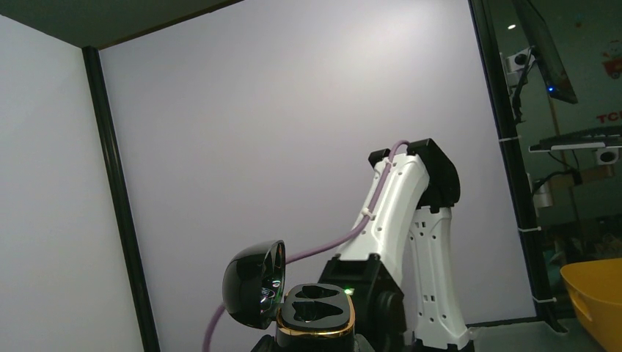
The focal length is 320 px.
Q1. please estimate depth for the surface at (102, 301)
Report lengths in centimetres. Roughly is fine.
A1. I'd say 79 centimetres.

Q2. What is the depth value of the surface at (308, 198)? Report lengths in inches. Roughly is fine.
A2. It's roughly 32 inches from the lens.

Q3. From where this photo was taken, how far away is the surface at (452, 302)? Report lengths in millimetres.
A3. Looks like 435 millimetres.

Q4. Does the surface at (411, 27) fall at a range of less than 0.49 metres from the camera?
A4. no

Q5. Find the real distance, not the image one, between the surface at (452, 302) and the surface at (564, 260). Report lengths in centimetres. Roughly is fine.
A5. It's about 43 centimetres.

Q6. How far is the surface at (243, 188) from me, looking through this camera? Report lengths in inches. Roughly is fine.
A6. That's 33 inches.

